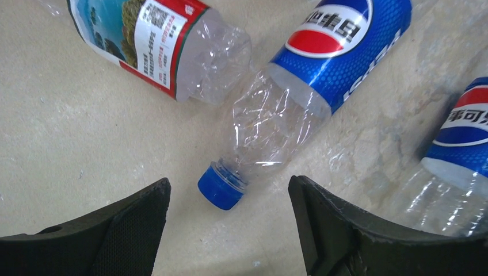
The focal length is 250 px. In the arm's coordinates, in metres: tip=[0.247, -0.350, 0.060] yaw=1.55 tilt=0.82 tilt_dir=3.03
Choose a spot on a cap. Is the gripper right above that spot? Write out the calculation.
Cap: pixel (221, 194)
Going straight down, the gripper lands at: (233, 177)
Error right in the picture ~ -0.008 m
Error up in the picture ~ -0.009 m
Picture right, in the arm's axes = (cos(yaw), sin(yaw)) = (cos(1.55), sin(1.55)) = (0.021, 1.000)
Picture up, in the arm's axes = (-sin(yaw), cos(yaw)) = (-1.000, 0.021)
Move = error right * picture right + error up * picture up = -0.008 * (0.021, 1.000) + (-0.009) * (-1.000, 0.021) = (0.009, -0.008) m
New position = tip + move = (0.247, -0.350) + (0.009, -0.008) = (0.256, -0.358) m
Length of the move = sqrt(0.009**2 + (-0.008)**2) = 0.012 m
Lined up (within 0.02 m)? 0.012 < 0.02, so yes
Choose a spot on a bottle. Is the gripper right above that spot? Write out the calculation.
Bottle: pixel (346, 35)
Going straight down, the gripper lands at: (233, 177)
Error right in the picture ~ 0.061 m
Error up in the picture ~ 0.084 m
Picture right, in the arm's axes = (cos(yaw), sin(yaw)) = (cos(1.55), sin(1.55)) = (0.021, 1.000)
Picture up, in the arm's axes = (-sin(yaw), cos(yaw)) = (-1.000, 0.021)
Move = error right * picture right + error up * picture up = 0.061 * (0.021, 1.000) + 0.084 * (-1.000, 0.021) = (-0.083, 0.063) m
New position = tip + move = (0.247, -0.350) + (-0.083, 0.063) = (0.164, -0.287) m
Length of the move = sqrt((-0.083)**2 + 0.063**2) = 0.104 m
Lined up (within 0.02 m)? 0.104 >= 0.02, so no
